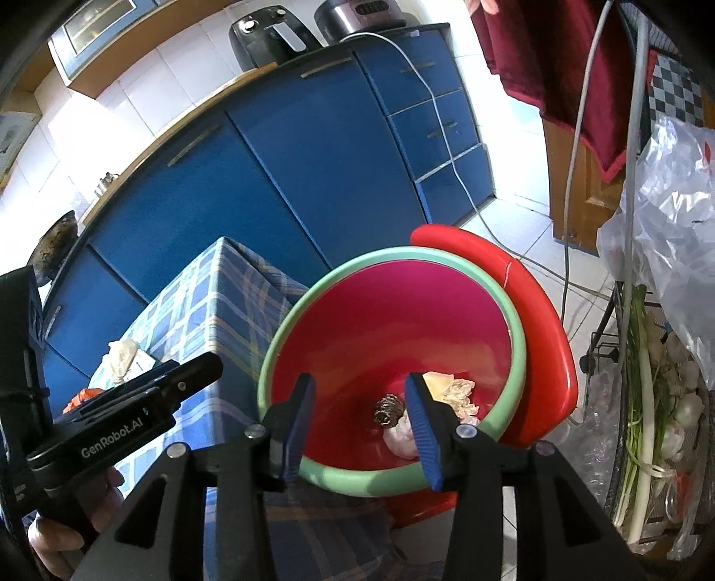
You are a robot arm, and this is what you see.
Distance from camera: which is greater, pixel (290, 410) or the red basin at (447, 272)? -> The red basin at (447, 272).
Distance from camera: which is greater, pixel (327, 119) or pixel (395, 457)? -> Pixel (327, 119).
Distance from camera: which is greater, pixel (443, 262) or pixel (473, 461)? -> Pixel (443, 262).
Distance from camera: which is greater, pixel (238, 394) or pixel (358, 413)? -> Pixel (358, 413).
